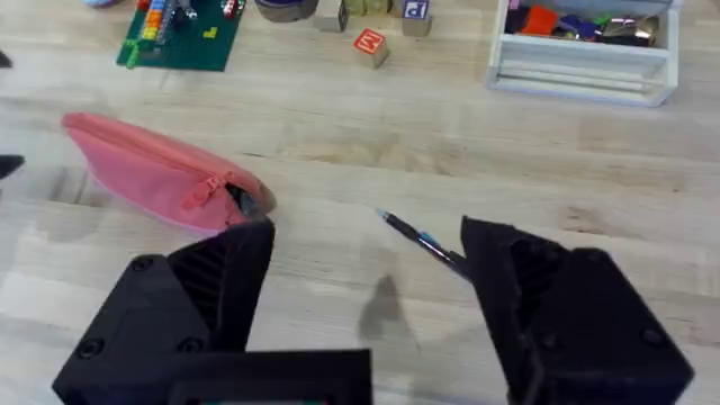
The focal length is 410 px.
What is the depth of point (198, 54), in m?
0.547
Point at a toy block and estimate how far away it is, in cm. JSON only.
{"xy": [368, 42], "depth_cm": 48.4}
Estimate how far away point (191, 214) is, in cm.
42.9
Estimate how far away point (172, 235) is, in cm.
47.2
